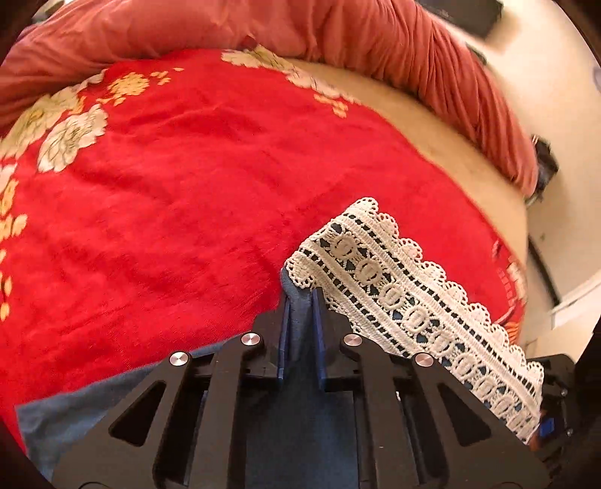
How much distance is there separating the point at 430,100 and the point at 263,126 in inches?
20.37

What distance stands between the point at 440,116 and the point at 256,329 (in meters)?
0.654

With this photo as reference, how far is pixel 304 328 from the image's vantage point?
0.359 feet

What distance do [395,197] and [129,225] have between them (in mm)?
215

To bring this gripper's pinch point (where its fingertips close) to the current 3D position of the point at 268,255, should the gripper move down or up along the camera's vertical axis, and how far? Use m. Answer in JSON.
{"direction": "up", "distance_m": 0.026}

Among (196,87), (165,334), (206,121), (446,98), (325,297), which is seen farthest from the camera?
(446,98)

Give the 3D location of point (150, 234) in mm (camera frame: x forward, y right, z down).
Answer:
(127, -96, -4)

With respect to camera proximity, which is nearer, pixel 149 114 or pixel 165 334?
pixel 165 334

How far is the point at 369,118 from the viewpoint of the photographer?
27.8 cm

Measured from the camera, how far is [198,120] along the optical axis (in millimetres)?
197

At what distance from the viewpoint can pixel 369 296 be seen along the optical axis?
126 mm

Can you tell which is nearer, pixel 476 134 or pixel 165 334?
pixel 165 334

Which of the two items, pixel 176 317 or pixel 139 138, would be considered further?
pixel 139 138

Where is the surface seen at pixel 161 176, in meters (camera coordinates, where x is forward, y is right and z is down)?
(0.153, -0.108, -0.050)

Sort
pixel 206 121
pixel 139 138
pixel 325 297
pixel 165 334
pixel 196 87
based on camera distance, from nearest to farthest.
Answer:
1. pixel 165 334
2. pixel 325 297
3. pixel 139 138
4. pixel 206 121
5. pixel 196 87

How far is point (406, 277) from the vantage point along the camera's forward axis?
0.127 metres

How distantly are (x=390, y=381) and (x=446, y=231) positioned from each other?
0.591 feet

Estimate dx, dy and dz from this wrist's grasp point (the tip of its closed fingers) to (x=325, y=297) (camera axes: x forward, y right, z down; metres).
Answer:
(-0.005, 0.015, -0.003)

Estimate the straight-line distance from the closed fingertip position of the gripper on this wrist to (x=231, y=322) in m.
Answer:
0.041

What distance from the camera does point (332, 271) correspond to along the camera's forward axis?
0.131 meters

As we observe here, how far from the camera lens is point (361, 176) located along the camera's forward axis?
0.198 metres

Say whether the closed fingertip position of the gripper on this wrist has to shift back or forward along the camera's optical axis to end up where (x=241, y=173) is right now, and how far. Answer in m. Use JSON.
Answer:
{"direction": "forward", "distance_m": 0.040}

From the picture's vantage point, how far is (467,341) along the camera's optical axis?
9.5cm

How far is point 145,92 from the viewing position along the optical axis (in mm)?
203

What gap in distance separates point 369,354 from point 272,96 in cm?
28.6

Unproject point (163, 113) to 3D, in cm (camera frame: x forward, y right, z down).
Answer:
(19.2, -14.8, -13.7)

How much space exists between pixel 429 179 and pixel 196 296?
0.858 ft
